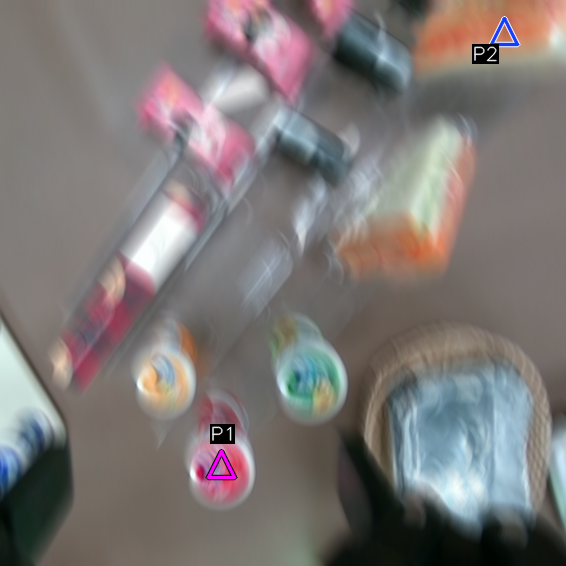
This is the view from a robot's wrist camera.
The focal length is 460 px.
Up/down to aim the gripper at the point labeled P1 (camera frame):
down
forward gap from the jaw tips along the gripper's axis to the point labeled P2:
0.19 meters
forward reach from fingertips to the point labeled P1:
0.21 meters
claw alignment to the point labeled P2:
right 0.20 meters, up 0.21 meters
